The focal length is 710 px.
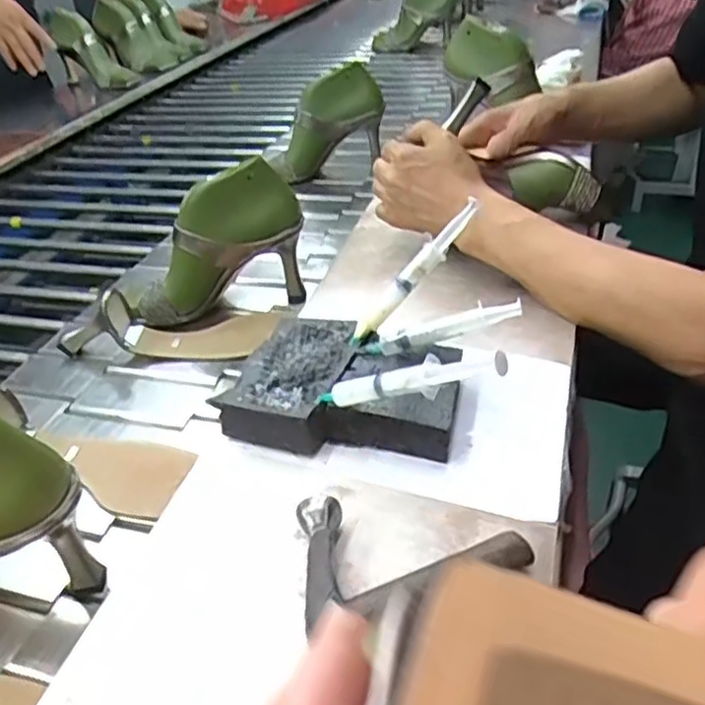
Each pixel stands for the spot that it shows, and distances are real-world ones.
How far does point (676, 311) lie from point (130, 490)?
45.6cm

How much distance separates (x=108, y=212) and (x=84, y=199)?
105 mm

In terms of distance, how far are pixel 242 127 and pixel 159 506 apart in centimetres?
101.5

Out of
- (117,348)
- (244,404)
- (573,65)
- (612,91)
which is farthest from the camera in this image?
(573,65)

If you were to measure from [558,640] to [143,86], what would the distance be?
1722mm

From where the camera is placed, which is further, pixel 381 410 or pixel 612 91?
pixel 612 91

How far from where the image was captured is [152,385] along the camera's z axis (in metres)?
0.725

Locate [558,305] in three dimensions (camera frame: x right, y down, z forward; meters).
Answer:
(0.181, -0.041, 0.619)

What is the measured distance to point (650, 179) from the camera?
7.910 ft

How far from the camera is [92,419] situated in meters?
0.647

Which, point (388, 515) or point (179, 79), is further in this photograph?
point (179, 79)

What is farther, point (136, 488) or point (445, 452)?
point (136, 488)

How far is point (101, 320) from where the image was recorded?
0.698 metres

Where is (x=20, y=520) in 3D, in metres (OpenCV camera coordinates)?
(-0.197, 0.099, 0.418)

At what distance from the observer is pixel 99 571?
0.490 meters

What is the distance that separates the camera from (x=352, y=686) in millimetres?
108

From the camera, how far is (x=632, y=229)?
258.4 centimetres

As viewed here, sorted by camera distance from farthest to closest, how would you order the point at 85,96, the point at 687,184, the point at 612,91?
the point at 687,184 > the point at 85,96 > the point at 612,91

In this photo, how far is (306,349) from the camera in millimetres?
562

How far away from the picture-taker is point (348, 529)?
446 mm

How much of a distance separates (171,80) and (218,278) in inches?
46.52

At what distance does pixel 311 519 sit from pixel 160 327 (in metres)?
0.398

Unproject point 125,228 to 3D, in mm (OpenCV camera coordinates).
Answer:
(-325, -177, 1011)
